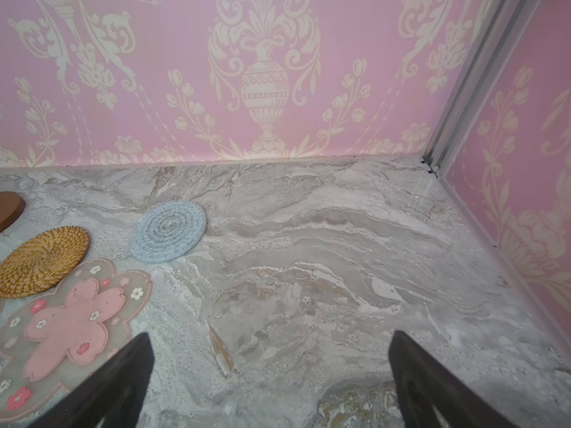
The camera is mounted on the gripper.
> To hold on to the flower coaster at (58, 337) for as long as possible while panning, which way should the camera go, left or right?
left
> To slide the flower coaster at (58, 337) to the horizontal centre of the photo, which way should it move, right or left?
right
